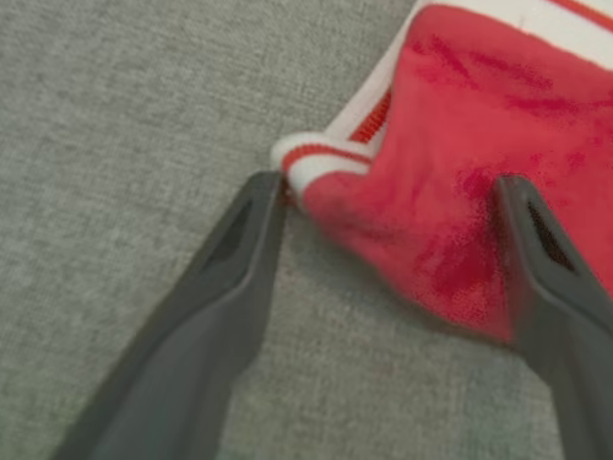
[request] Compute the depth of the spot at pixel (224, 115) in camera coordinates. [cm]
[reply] about 11.1 cm
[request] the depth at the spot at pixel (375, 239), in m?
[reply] about 0.098 m
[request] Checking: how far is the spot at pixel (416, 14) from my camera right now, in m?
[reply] about 0.116 m
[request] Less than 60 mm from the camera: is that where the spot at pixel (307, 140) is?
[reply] no
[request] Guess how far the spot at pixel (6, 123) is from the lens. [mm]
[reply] about 103 mm
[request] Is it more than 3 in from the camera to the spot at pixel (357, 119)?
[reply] yes
